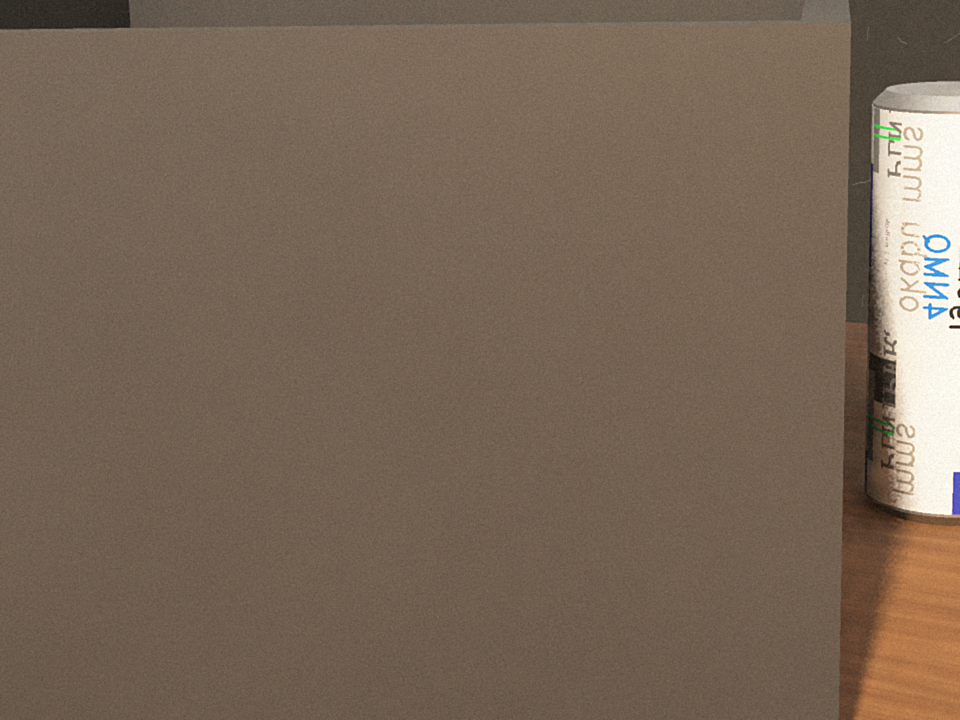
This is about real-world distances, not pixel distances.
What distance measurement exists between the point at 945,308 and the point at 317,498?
242 millimetres

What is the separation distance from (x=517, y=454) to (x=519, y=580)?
3.0 centimetres

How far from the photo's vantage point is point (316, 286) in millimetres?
459

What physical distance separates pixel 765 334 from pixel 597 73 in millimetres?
67

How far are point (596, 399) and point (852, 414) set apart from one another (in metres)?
0.346

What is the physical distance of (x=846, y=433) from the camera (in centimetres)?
75.4

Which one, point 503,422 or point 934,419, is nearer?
point 503,422

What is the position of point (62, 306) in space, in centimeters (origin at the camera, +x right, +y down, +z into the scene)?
(-9.5, -1.2, 47.0)

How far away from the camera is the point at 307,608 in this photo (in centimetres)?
47.7

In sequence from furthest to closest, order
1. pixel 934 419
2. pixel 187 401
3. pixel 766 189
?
pixel 934 419, pixel 187 401, pixel 766 189

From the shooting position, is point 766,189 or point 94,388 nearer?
point 766,189

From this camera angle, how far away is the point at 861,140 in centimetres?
125.5

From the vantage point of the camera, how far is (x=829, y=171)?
434 millimetres

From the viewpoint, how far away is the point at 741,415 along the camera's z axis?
44.9 centimetres

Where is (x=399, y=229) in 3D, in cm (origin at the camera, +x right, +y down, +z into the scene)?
(-1.8, -2.9, 45.2)

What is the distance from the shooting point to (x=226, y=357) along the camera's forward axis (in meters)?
0.466

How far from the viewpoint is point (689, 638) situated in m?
0.463

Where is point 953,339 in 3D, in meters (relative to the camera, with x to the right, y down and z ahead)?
(0.144, -0.006, 0.628)

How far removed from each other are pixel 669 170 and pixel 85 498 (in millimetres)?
156

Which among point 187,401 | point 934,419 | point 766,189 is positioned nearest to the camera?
point 766,189

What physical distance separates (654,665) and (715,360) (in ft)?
0.237

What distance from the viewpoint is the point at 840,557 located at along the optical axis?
0.453m
